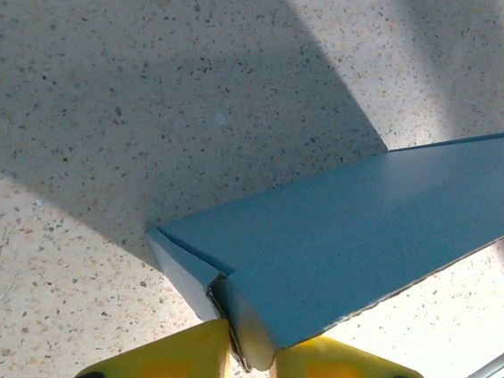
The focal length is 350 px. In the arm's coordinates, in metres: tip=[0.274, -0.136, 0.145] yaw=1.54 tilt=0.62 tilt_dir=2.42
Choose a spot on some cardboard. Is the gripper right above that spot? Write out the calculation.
Cardboard: at (289, 259)
Where the gripper would land: (247, 339)
Error right in the image ≈ 0.011 m
Error up in the image ≈ 0.021 m
Image right, in the arm's axes = (cos(yaw), sin(yaw)) = (cos(1.54), sin(1.54)) = (0.031, 1.000)
Image up, in the arm's axes = (-sin(yaw), cos(yaw)) = (-1.000, 0.031)
Move = error right * image right + error up * image up = 0.011 * (0.031, 1.000) + 0.021 * (-1.000, 0.031) = (-0.021, 0.012) m
New position = tip + move = (0.274, -0.136) + (-0.021, 0.012) = (0.253, -0.124) m
Distance to move = sqrt((-0.021)^2 + 0.012^2) = 0.024 m
Lined up (within 0.02 m)? 0.024 >= 0.02, so no
